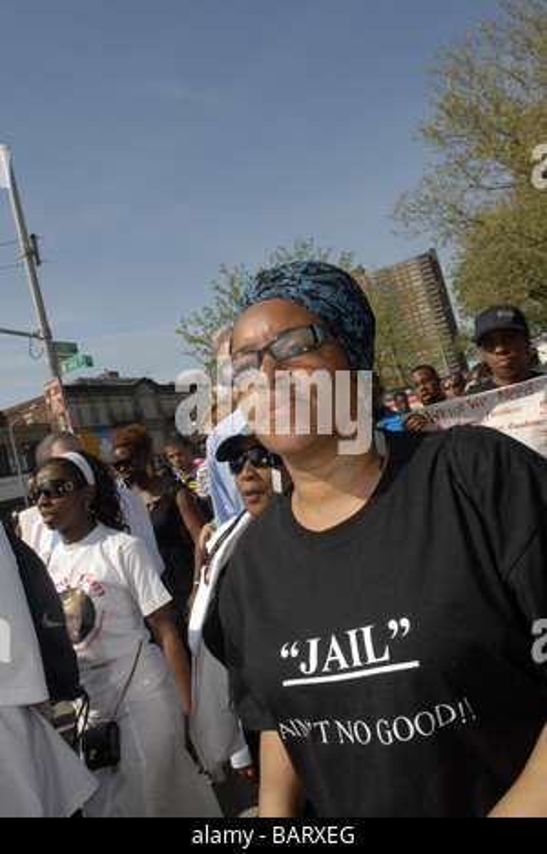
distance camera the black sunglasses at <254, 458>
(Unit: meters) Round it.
1.67 m
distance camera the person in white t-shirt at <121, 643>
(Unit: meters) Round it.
1.78 m
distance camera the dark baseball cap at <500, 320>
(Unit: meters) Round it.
2.50 m
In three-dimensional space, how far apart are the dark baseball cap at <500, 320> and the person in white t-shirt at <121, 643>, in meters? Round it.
1.70 m
